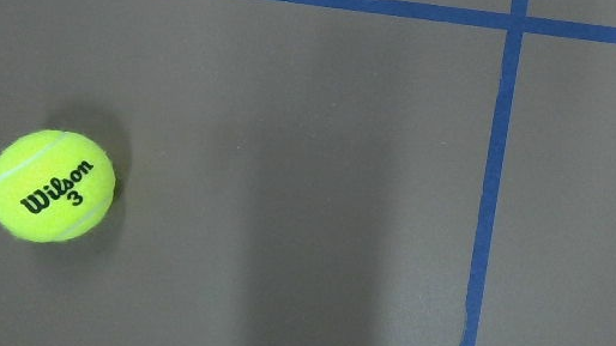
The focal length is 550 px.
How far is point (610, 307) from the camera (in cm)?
34.1
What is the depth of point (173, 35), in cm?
37.2
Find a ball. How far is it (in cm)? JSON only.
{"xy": [52, 181], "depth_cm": 31.5}
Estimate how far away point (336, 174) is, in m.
0.360
